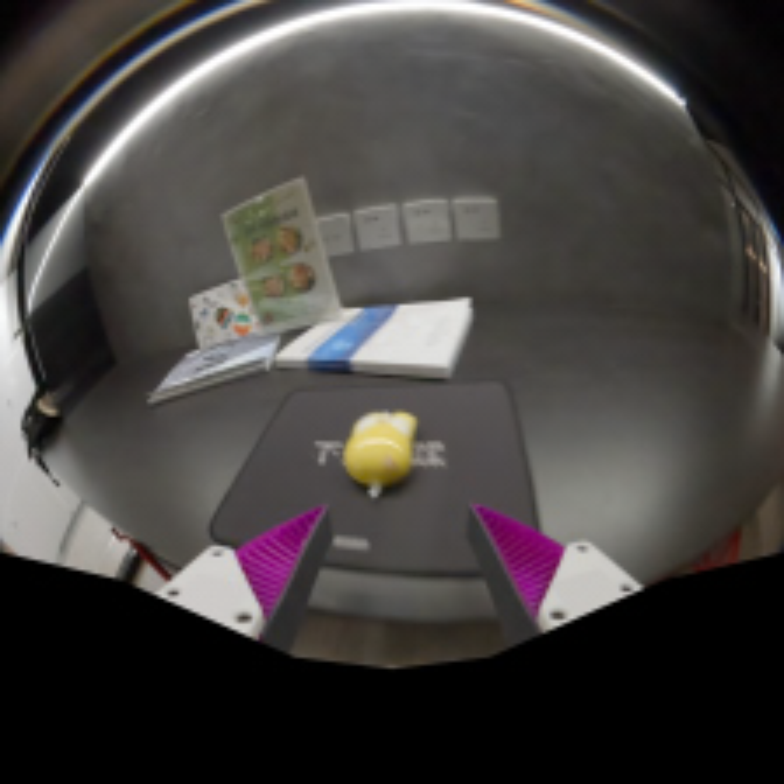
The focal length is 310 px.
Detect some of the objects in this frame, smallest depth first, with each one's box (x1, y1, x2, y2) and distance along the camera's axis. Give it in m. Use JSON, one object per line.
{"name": "yellow toy", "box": [343, 413, 416, 497], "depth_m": 0.255}
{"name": "black mouse pad", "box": [210, 382, 539, 578], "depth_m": 0.298}
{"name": "white booklet", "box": [276, 298, 472, 378], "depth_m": 0.456}
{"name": "white wall socket", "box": [452, 196, 500, 242], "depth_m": 0.532}
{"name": "white wall socket", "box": [402, 200, 452, 245], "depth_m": 0.555}
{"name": "white booklet", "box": [224, 178, 340, 332], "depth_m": 0.565}
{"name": "white booklet", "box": [147, 332, 280, 406], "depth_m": 0.565}
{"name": "white wall socket", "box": [354, 203, 402, 252], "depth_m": 0.577}
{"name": "white wall socket", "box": [318, 214, 354, 259], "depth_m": 0.590}
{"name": "white booklet", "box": [189, 280, 262, 350], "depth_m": 0.684}

